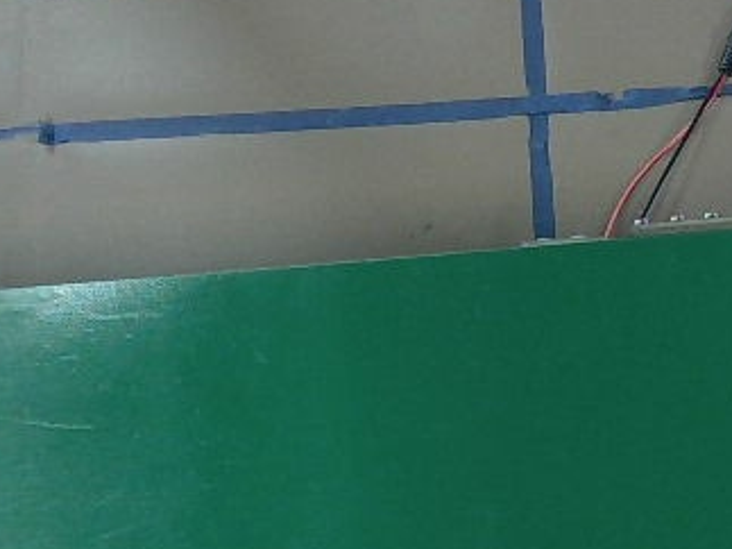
For the spot at (98, 277) versus the spot at (232, 495), closer to the camera is the spot at (232, 495).
When the spot at (89, 409) and the spot at (250, 193) are compared by camera distance, the farther is the spot at (250, 193).
The spot at (644, 345) is at a depth of 40.7cm.
By my estimate, the spot at (674, 182) is 49.2cm from the camera.
The Euclidean distance from the spot at (89, 409) to the spot at (250, 193) measures 13.7cm.
The spot at (585, 162) lies at roughly 50.0cm from the camera.
